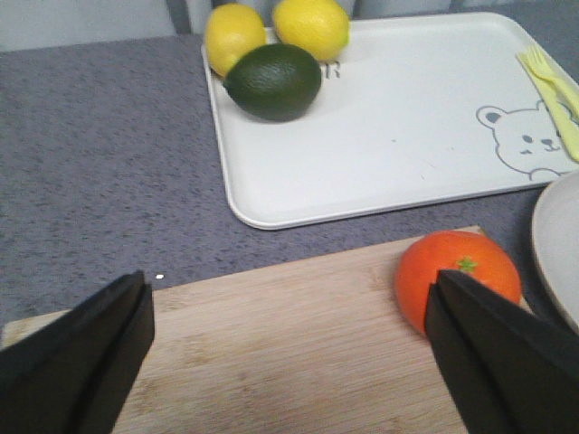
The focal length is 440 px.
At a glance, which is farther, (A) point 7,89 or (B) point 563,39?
(B) point 563,39

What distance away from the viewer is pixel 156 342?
271 mm

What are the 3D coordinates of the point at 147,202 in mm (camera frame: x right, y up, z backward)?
(-113, -5, -355)

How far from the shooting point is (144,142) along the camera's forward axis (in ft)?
1.29

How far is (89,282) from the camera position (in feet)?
1.01

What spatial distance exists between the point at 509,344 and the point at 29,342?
8.0 centimetres

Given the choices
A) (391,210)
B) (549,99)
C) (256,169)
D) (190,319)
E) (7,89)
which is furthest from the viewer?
(549,99)

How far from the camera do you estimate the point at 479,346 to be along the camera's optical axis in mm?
86

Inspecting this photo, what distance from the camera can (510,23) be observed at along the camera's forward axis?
538mm

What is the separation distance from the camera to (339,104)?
0.44 meters

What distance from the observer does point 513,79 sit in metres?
0.48

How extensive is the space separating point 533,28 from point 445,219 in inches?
13.80

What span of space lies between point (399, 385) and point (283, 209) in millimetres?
152

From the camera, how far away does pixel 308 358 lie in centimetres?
27.2

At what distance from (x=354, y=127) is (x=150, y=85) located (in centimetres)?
20.6

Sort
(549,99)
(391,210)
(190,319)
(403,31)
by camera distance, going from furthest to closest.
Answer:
(403,31), (549,99), (391,210), (190,319)

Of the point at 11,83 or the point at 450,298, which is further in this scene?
the point at 11,83

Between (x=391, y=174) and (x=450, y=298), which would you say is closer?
(x=450, y=298)

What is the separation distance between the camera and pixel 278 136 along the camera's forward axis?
40.6cm

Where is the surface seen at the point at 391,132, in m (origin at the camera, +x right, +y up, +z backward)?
(0.095, 0.061, -0.419)

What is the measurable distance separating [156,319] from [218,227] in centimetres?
8.7

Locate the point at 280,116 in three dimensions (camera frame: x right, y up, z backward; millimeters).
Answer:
(-9, 73, -401)

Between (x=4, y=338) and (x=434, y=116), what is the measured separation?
1.283 ft
